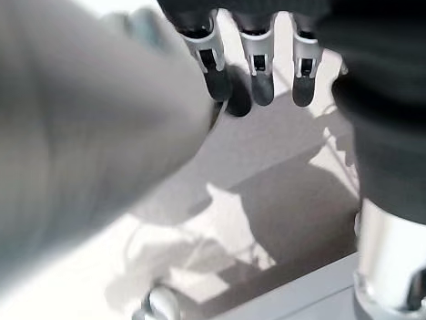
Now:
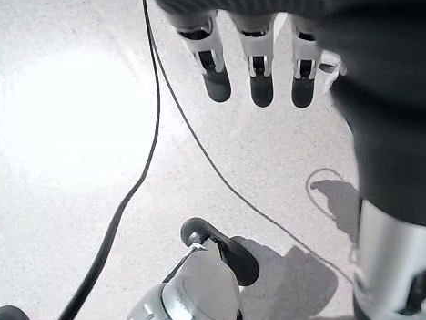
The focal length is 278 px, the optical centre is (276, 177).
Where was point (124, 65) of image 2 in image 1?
out of view
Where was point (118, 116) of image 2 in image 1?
out of view
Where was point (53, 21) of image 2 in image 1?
out of view
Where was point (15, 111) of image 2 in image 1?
out of view
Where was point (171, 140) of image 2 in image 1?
out of view
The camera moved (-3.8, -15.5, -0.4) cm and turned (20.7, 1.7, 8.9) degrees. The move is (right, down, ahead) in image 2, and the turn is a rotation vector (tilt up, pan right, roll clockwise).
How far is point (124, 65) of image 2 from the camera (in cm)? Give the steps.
Match in image 1: out of view, so can't triangulate
Estimated depth ≈ 57.9 cm
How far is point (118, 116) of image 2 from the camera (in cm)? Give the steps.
Match in image 1: out of view, so can't triangulate
Estimated depth ≈ 57.0 cm
